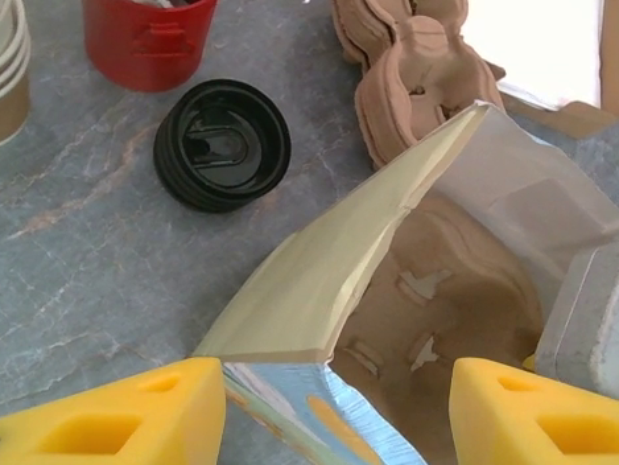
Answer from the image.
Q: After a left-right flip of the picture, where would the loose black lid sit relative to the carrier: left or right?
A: Right.
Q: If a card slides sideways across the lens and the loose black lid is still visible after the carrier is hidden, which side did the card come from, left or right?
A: Right.
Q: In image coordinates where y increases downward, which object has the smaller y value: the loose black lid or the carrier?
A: The loose black lid.
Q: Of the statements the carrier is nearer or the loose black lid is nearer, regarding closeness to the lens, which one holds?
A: The carrier is nearer.
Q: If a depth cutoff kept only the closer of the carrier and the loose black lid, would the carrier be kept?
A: Yes.
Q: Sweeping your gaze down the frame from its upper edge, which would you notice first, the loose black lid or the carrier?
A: The loose black lid.
